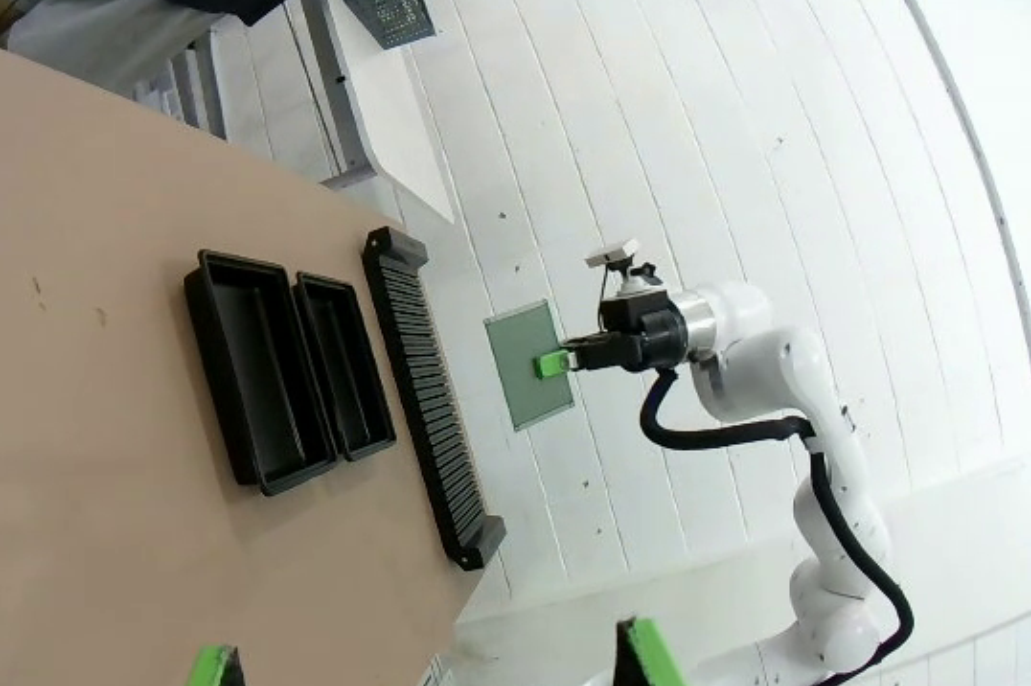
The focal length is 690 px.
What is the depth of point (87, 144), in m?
0.406
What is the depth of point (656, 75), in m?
1.908
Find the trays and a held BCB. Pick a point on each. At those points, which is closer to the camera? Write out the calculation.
Trays: at (290, 366), depth ≈ 60.4 cm
Held BCB: at (529, 366), depth ≈ 69.6 cm
Comparison: 60.4 < 69.6
Answer: trays
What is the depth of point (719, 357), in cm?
76.6
